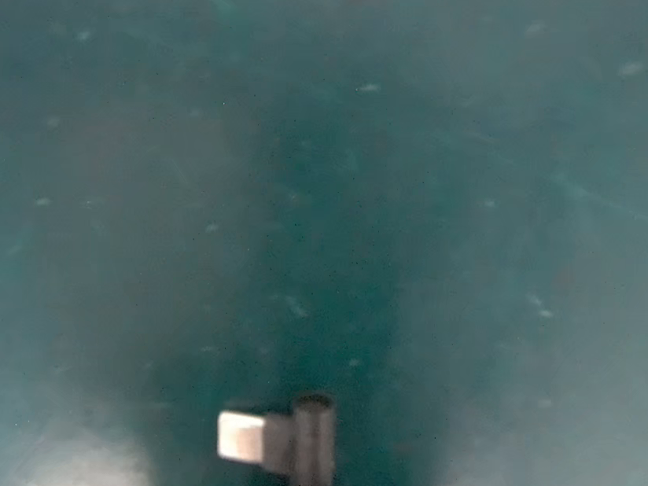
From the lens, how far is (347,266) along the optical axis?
0.095 m

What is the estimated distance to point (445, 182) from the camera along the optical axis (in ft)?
0.310

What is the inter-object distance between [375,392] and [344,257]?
0.024 m

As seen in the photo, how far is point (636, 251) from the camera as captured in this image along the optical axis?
9.8 centimetres

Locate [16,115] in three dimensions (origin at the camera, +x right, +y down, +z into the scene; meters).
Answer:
(-0.054, -0.021, 0.089)

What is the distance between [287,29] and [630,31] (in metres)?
0.058

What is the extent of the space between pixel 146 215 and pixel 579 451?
0.290 feet

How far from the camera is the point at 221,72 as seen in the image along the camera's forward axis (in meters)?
0.090

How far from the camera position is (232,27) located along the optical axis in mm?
90

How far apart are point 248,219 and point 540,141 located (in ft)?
0.172

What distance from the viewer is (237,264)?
9.4 cm

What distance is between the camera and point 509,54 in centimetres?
9.3

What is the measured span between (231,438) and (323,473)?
0.018 meters

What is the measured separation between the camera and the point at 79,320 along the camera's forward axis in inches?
3.68

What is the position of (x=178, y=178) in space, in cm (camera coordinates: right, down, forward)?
(-2.6, -1.1, 9.2)

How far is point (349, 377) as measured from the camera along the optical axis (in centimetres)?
9.7

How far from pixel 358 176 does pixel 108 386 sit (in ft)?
0.190

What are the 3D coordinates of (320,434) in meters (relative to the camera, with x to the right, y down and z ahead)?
(-0.001, 0.031, 0.093)
